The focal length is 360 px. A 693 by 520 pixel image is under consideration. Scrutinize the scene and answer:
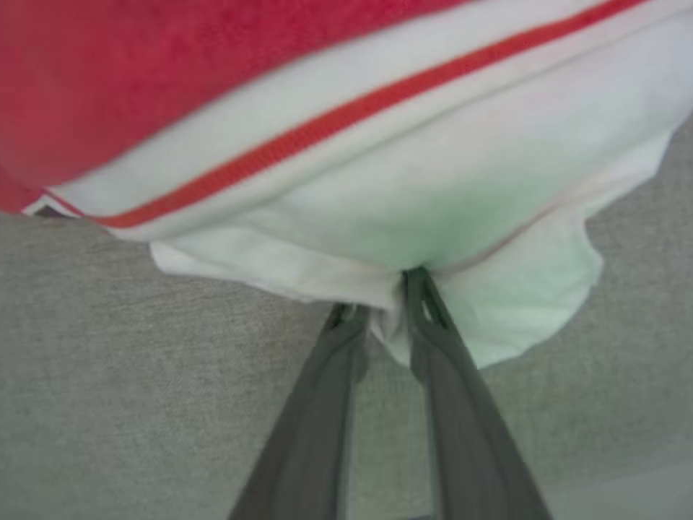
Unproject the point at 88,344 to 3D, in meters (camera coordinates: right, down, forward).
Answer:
(-0.075, 0.025, 0.108)

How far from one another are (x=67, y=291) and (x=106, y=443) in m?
0.048

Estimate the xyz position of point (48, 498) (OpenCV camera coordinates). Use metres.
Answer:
(-0.095, 0.076, 0.117)

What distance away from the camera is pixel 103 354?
0.357ft

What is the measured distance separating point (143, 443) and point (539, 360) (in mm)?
127

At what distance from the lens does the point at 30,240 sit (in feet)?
0.353

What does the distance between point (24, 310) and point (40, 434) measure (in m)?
0.040

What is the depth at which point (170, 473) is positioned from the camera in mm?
114

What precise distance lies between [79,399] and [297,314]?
2.80 inches

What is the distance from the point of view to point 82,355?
0.358 ft

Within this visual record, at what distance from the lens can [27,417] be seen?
0.368ft

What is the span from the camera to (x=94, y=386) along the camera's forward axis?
110 millimetres

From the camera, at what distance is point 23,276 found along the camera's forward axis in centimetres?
10.6

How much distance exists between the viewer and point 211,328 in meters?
0.109

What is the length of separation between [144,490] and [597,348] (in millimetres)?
153

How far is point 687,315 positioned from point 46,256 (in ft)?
0.661

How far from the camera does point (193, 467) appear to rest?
0.373 feet

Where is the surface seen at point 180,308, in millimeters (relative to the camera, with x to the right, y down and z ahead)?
(-48, 14, 108)
